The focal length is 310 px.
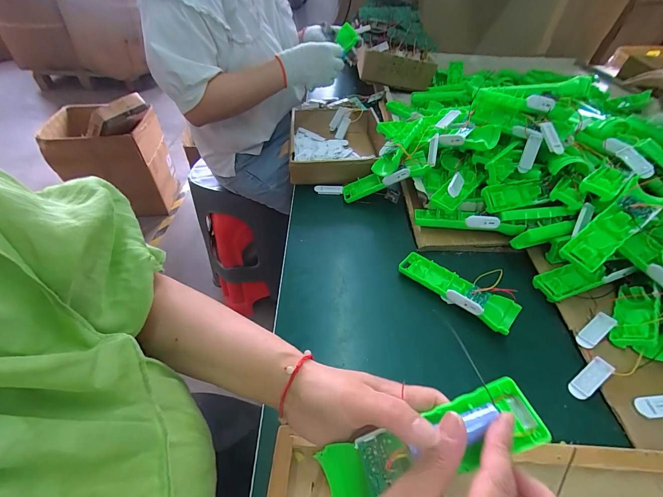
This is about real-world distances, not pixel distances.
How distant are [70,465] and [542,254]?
0.587 meters

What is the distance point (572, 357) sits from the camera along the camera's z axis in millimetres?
389

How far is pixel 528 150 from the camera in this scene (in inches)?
20.12

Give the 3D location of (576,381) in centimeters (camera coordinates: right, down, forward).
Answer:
(29.2, 15.9, 36.4)

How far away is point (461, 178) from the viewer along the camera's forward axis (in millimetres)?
516

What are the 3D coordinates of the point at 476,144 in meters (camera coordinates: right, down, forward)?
(0.237, -0.171, 0.499)

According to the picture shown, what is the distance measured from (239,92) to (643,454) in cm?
84.0

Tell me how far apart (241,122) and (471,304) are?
63.6 centimetres

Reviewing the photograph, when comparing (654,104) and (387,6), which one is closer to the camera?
(654,104)

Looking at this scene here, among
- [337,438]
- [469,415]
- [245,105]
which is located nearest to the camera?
[469,415]

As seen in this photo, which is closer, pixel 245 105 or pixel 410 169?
pixel 410 169

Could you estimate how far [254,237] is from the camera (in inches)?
40.26

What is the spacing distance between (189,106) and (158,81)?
2.83 inches

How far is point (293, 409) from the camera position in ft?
0.795

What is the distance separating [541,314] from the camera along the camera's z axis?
0.429 meters

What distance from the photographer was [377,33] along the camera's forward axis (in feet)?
3.537

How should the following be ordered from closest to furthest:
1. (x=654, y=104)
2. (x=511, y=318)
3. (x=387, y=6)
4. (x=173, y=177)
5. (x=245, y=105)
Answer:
1. (x=511, y=318)
2. (x=245, y=105)
3. (x=654, y=104)
4. (x=387, y=6)
5. (x=173, y=177)

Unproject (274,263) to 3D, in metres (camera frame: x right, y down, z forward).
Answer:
(-0.200, 0.054, 1.074)

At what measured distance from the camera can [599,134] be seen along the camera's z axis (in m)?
0.553

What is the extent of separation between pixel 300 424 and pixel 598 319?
0.414 metres

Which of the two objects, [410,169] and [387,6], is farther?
[387,6]

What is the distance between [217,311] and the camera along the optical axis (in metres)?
0.302

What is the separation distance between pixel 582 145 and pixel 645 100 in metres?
0.601
